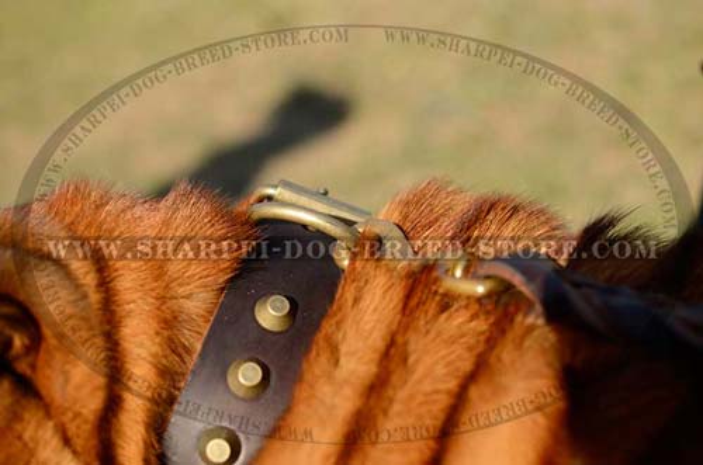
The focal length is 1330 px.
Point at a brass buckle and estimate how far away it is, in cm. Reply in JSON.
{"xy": [310, 201], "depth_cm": 52.8}
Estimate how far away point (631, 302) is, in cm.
46.4
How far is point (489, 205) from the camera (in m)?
0.533
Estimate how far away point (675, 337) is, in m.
0.460
